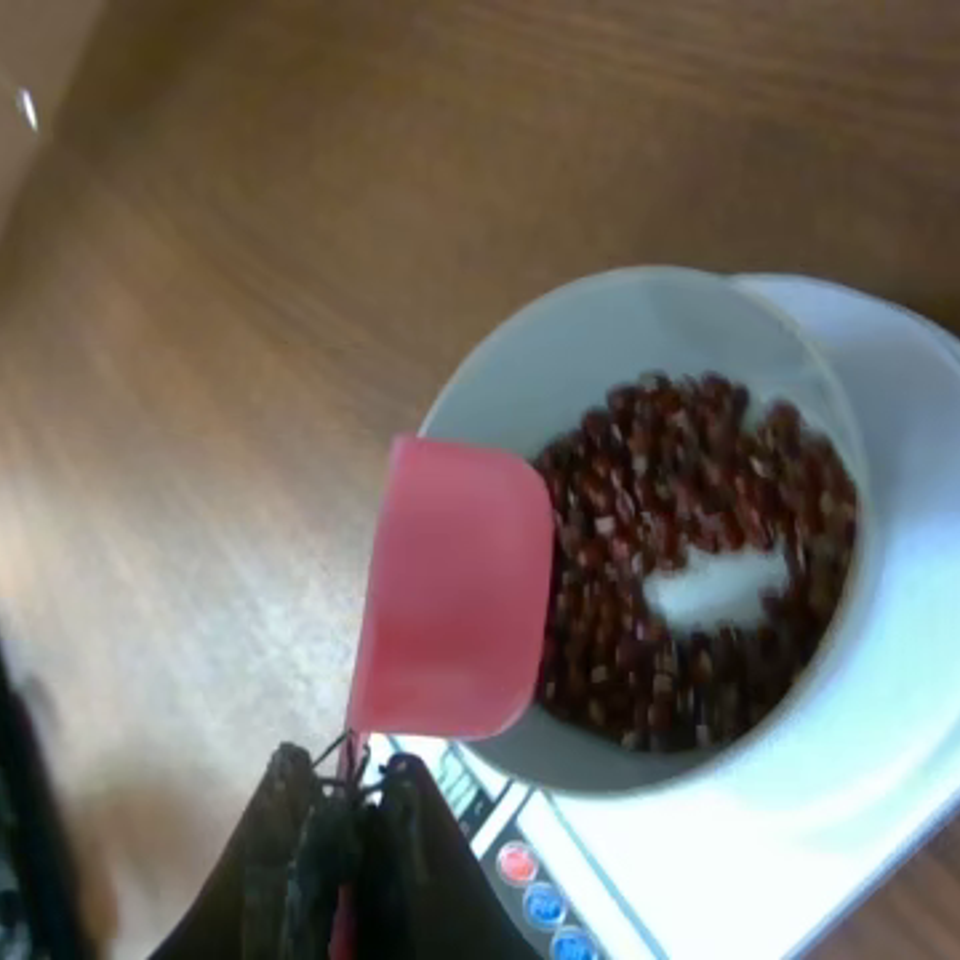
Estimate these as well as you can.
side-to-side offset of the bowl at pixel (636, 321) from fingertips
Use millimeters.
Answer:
66 millimeters to the right to line up with the bowl at pixel (636, 321).
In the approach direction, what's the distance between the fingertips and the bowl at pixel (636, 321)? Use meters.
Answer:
0.139 meters from the fingertips.
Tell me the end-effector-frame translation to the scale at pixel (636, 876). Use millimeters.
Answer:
Measured from the fingertips in the tool frame, the scale at pixel (636, 876) lies 72 millimeters to the right, 121 millimeters down and 94 millimeters forward.
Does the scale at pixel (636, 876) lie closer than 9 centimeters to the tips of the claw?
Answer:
No.
